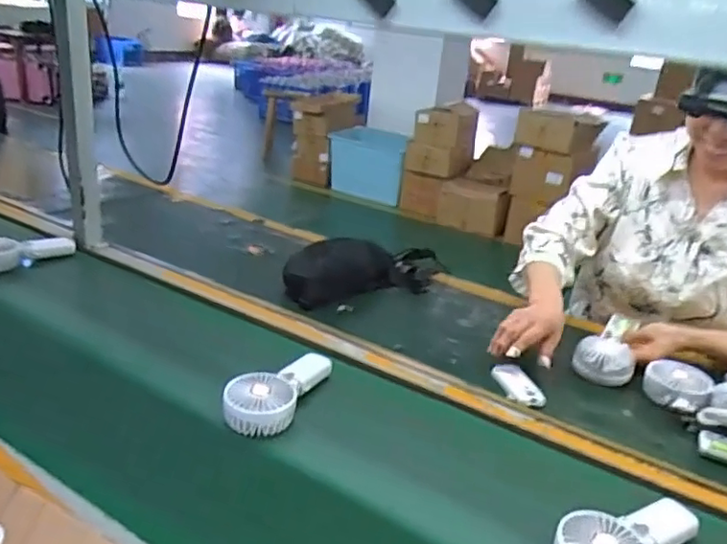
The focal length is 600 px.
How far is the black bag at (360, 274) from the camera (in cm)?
117.2
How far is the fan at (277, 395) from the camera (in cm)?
79.1
